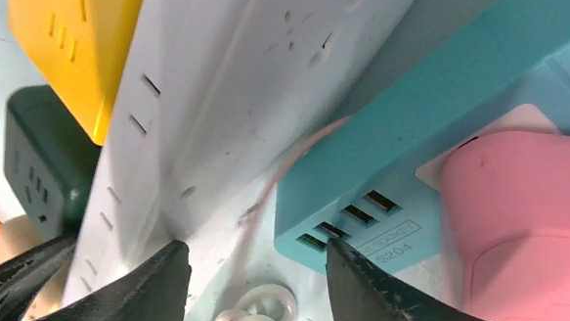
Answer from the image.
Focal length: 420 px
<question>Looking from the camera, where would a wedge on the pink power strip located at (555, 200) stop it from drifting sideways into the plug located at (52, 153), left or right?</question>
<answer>left</answer>
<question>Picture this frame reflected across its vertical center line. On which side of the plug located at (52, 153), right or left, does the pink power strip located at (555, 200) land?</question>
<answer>left</answer>
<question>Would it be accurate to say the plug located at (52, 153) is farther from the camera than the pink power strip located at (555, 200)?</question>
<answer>yes</answer>
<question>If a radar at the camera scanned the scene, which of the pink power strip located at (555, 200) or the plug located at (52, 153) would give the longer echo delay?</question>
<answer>the plug</answer>
